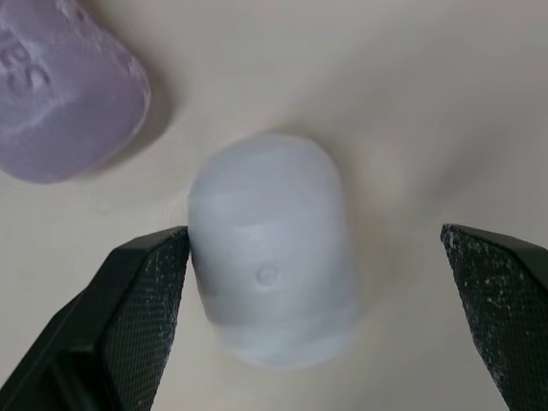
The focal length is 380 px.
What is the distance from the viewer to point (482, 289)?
8.2 centimetres

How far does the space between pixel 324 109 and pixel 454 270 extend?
0.204ft

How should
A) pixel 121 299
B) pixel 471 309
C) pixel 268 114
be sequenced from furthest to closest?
pixel 268 114 > pixel 471 309 > pixel 121 299

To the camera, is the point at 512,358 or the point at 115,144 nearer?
the point at 512,358

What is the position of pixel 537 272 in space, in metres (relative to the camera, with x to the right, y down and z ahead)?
(0.048, 0.012, 0.066)

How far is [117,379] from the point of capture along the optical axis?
6.1cm

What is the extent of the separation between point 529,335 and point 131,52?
5.18 inches

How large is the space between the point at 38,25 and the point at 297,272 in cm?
9.5

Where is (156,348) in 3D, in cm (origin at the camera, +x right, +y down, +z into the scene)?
(-2.4, 2.9, 7.7)

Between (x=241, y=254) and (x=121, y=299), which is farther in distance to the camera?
(x=241, y=254)

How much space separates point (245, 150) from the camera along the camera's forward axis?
0.10 metres

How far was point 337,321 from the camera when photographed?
3.72 inches

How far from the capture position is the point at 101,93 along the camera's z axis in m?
0.11

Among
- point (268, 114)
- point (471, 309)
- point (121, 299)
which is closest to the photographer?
point (121, 299)

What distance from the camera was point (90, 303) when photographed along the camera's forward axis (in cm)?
6.3

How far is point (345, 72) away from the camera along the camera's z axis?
119mm

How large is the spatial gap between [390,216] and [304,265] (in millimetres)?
43

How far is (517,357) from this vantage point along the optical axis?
7.0 cm

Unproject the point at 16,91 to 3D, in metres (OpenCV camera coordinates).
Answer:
(-0.070, -0.031, 0.102)

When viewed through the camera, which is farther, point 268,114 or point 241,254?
point 268,114

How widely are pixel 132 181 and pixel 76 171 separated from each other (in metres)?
0.02

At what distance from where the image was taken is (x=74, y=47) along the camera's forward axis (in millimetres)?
104

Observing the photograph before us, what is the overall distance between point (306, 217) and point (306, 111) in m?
0.05
